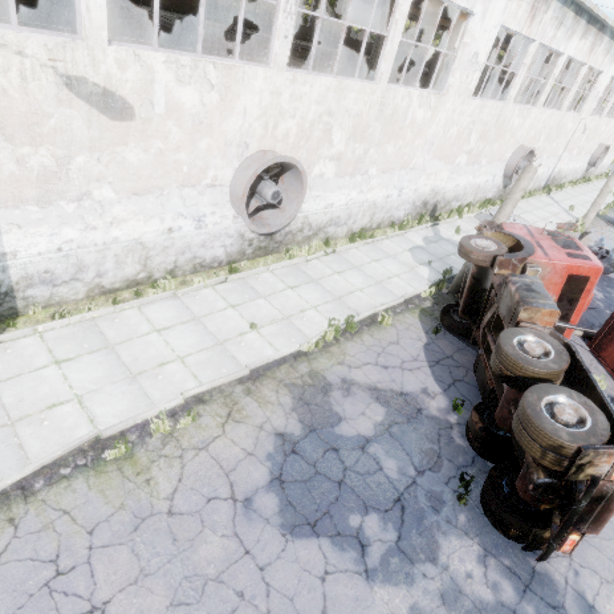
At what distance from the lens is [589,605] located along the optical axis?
273 inches

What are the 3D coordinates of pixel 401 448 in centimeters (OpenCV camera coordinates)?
(194, 286, 866)

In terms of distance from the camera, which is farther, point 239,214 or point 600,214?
point 600,214

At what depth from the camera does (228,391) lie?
29.3 ft

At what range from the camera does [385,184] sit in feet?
51.5

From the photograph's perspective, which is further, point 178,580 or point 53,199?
point 53,199

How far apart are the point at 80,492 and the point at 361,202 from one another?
39.7ft

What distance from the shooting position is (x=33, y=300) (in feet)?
30.8

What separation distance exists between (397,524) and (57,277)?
330 inches

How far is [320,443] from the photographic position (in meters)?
8.38

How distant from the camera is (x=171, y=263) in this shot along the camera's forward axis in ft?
36.8

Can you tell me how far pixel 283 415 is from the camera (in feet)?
28.6

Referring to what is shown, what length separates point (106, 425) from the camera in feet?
25.5

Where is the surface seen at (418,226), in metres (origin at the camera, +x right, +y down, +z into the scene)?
(5.02, -3.65, 18.53)

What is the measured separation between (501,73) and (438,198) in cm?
4283

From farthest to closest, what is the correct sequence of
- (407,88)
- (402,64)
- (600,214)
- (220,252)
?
(402,64), (600,214), (407,88), (220,252)

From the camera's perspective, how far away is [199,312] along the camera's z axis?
10694mm

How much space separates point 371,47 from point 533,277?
34.0m

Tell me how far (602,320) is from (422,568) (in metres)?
12.9

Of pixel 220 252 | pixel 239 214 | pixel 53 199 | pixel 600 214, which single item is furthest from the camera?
pixel 600 214

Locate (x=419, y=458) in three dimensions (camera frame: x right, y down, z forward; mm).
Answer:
(2295, 3027, 8576)

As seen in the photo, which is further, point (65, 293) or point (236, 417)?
point (65, 293)

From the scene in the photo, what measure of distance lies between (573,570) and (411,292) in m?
8.05
